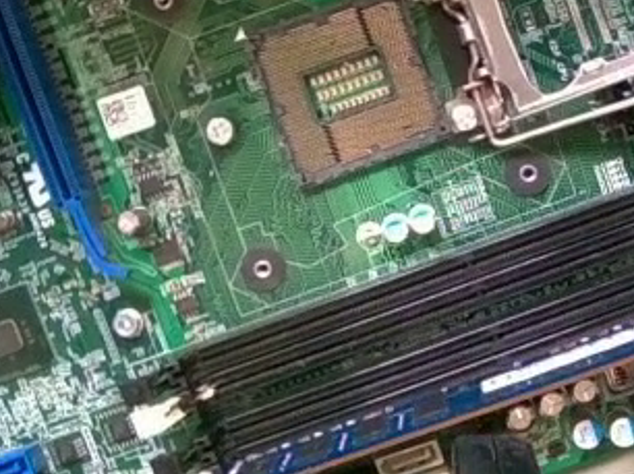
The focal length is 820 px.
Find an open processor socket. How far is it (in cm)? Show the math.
Position in the image: (342, 87)
Edge pixels: (322, 12), (376, 163)
Span in pixels = √((376 − 322)² + (163 − 12)²) = 160 px
Real span ≈ 4.1 cm
Distance = focal length × real span / span in pixels = 820 × 4.1 / 160 = 21.0 cm
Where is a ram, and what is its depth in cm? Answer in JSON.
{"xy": [475, 390], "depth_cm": 20.0}
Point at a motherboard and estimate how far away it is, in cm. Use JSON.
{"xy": [187, 160], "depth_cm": 21.5}
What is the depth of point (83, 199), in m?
0.204
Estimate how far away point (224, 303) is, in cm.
21.8
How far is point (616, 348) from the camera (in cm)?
19.3
